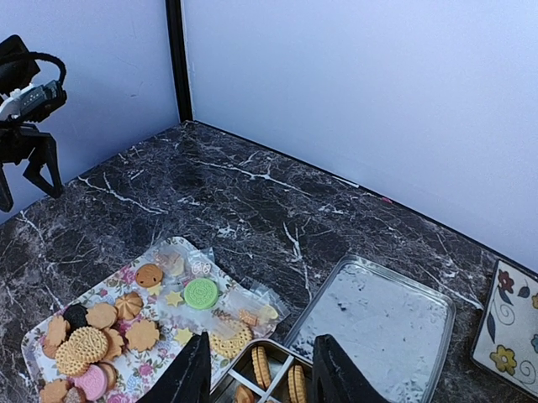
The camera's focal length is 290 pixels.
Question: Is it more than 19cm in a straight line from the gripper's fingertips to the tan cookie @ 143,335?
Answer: yes

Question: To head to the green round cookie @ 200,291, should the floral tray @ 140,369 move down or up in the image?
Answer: up

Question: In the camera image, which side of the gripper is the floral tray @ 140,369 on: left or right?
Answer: left

